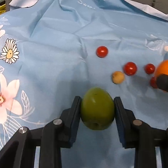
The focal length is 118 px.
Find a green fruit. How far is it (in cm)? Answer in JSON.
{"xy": [97, 111], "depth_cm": 9.5}
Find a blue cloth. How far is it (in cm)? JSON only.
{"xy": [52, 52], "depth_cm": 21.6}
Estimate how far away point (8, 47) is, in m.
0.211
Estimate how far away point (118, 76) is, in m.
0.228
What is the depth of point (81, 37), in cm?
26.2
